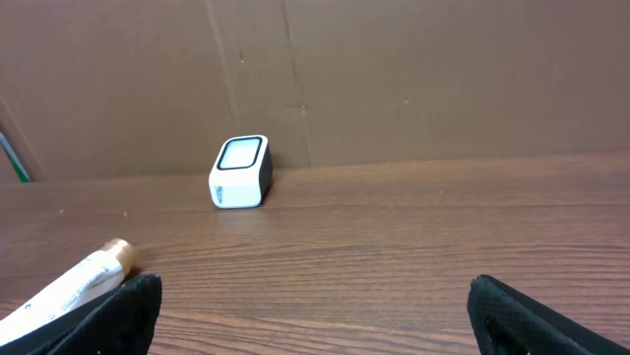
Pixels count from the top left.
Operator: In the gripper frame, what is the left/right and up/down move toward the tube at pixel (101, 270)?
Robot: left by 9.9 in, then down by 7.3 in
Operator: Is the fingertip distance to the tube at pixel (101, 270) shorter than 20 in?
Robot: yes
